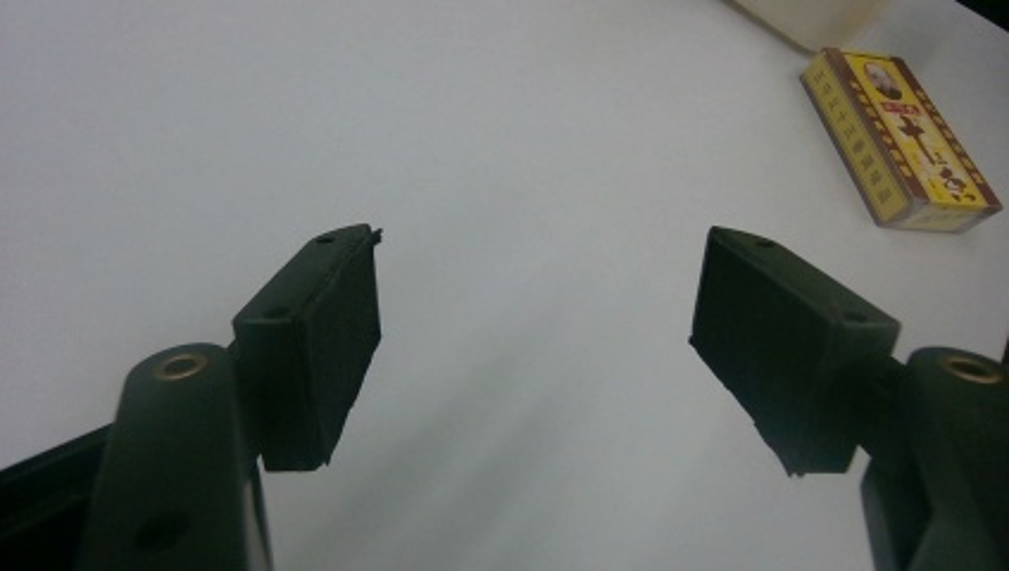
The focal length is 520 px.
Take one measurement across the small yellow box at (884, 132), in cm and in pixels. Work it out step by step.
Physical size: about 12.7 cm
Opposite edges: (829, 49), (949, 229)
Size in the image = sqrt((949 - 829)^2 + (229 - 49)^2) = 216 px
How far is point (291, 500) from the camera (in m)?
0.151
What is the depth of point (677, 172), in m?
0.262
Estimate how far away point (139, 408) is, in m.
0.065
